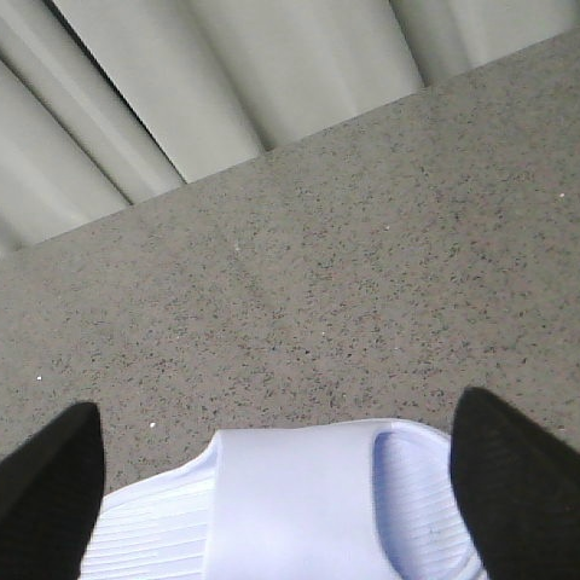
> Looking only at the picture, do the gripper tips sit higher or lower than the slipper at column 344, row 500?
higher
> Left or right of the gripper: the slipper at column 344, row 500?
right
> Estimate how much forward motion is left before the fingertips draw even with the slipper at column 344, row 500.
0.11 meters
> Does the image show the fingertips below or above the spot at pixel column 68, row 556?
above
